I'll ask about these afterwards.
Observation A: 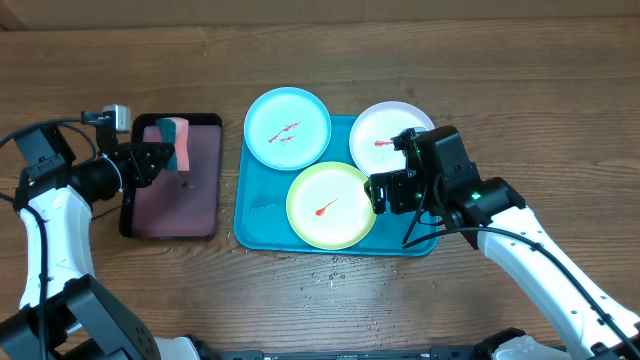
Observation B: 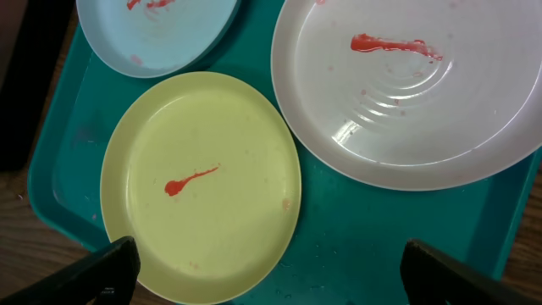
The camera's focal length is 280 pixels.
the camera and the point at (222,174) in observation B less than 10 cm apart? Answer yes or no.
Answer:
no
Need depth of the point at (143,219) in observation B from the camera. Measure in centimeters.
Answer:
about 25.2 cm
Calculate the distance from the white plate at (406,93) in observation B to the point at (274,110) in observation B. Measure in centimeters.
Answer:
about 9.2 cm
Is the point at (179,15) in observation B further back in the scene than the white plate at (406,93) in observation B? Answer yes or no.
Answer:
yes
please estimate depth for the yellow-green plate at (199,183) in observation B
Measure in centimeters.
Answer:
about 23.8 cm
